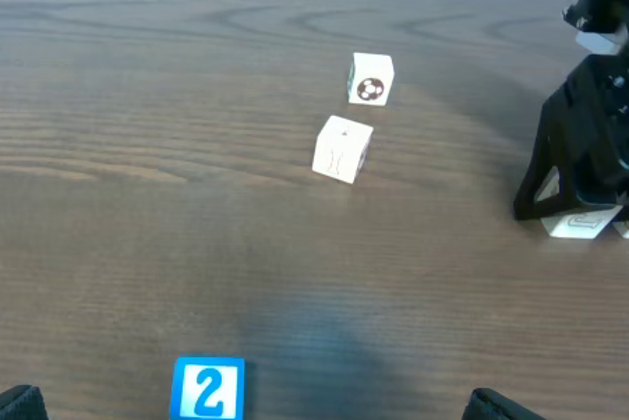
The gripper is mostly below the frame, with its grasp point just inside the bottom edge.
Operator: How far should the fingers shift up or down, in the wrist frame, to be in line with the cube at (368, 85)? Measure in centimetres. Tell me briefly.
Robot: 3.2 cm up relative to the gripper axis.
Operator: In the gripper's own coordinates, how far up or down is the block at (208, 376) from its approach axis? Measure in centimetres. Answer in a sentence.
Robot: It's 5.8 cm down.
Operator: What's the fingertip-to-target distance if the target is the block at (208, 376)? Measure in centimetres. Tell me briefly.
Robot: 9.8 cm in a straight line.
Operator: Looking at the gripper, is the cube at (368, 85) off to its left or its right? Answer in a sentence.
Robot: It's right for the cube at (368, 85).
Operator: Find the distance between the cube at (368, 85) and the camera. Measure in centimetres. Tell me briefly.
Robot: Around 36.1 cm.
